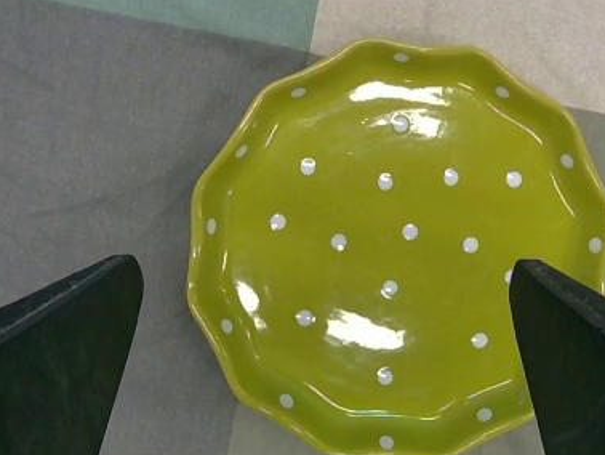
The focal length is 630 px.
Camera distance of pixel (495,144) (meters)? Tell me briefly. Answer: The depth is 0.284 meters.
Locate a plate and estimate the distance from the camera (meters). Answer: (397,245), 0.291 meters
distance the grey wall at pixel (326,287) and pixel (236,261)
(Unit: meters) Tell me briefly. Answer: I can't answer that: there isn't a grey wall in the photo.
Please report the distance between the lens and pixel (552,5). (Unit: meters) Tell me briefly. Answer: Its depth is about 0.283 meters.
